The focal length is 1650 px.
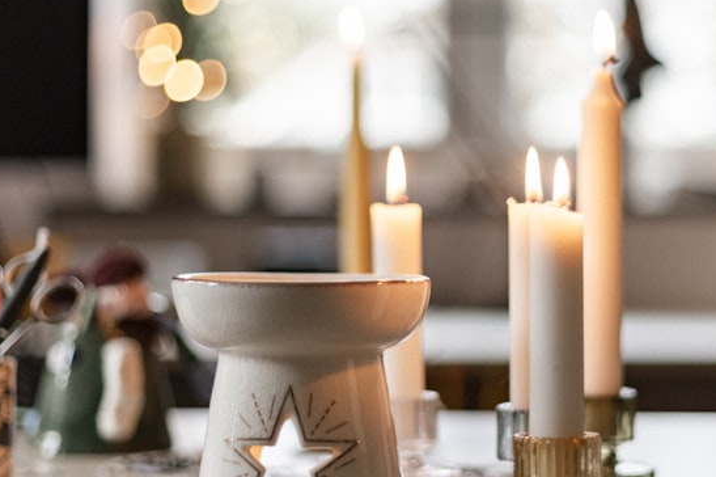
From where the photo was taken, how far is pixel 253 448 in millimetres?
707

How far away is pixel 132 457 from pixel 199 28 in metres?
2.52

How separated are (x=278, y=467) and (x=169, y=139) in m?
2.87

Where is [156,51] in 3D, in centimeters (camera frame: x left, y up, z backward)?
(43, 40, -360)

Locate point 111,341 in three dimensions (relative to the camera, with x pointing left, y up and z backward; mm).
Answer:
(163, -68, -1111)

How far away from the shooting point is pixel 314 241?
3.42 m

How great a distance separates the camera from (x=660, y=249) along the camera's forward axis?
11.6 feet

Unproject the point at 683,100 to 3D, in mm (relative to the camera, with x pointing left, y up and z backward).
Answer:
(-722, 307, -3626)

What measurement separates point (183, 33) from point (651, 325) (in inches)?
53.6

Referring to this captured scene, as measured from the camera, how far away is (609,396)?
0.84 metres

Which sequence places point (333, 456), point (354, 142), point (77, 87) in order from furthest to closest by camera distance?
point (77, 87) → point (354, 142) → point (333, 456)

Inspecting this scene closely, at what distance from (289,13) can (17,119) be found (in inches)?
28.3

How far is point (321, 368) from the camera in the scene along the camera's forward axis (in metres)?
0.71

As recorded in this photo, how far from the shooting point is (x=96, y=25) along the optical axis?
3.63m

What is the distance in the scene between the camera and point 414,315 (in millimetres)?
730

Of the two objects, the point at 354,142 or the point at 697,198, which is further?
the point at 697,198

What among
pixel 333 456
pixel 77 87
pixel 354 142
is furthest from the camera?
pixel 77 87

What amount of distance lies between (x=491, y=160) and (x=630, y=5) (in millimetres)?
2167

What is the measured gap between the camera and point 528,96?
3717 millimetres

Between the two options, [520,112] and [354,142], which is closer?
[354,142]

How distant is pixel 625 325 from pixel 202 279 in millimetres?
1972

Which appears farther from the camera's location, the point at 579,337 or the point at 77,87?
the point at 77,87

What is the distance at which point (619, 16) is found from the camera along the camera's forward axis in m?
3.13
